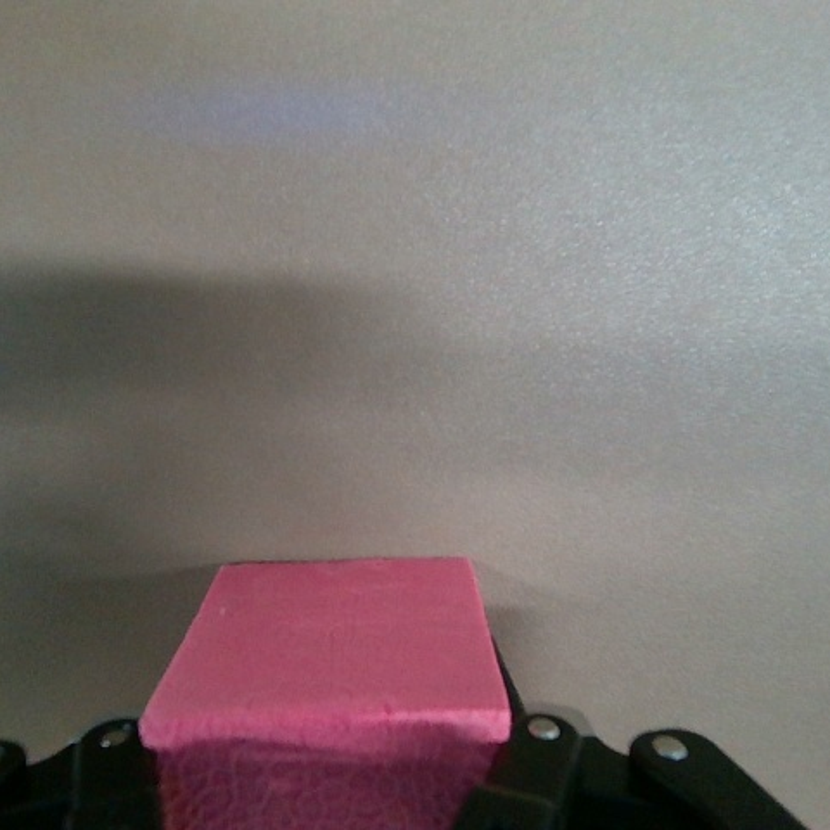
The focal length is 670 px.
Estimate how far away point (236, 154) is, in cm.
14.4
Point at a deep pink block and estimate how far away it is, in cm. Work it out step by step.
Position in the image: (329, 695)
Edges: (154, 694), (505, 694)
Span in pixels = 505 - 154 = 351 px
Real span ~ 5.8 cm
Distance = focal length * real span / span in pixels = 670 * 5.8 / 351 = 11.1 cm
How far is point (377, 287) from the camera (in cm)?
14.8
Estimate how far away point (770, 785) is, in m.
0.171
